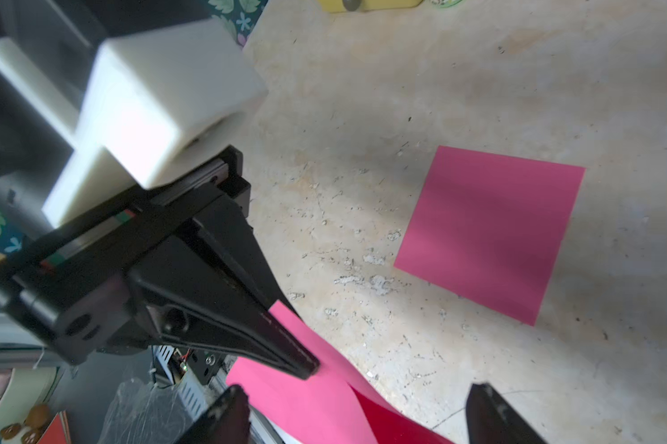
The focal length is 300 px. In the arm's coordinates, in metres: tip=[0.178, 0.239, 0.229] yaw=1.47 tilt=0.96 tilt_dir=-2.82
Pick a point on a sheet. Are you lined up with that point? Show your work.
Sheet: pixel (325, 414)
Going straight down, the gripper lands at: (474, 374)
Gap right in the picture ≈ -0.027 m
Gap up in the picture ≈ -0.009 m
Picture right, in the arm's axes = (cos(yaw), sin(yaw)) = (cos(1.47), sin(1.47)) = (0.101, 0.995)
Picture up, in the arm's axes = (-sin(yaw), cos(yaw)) = (-0.995, 0.101)
Move = gap right × picture right + gap up × picture up = -0.027 × (0.101, 0.995) + (-0.009) × (-0.995, 0.101) = (0.006, -0.028) m
New position = tip + move = (0.178, 0.239) + (0.006, -0.028) = (0.184, 0.211) m
Distance to move = √(0.006² + (-0.028)²) = 0.029 m
Lined up (within 0.02 m)? 0.029 ≥ 0.02, so no
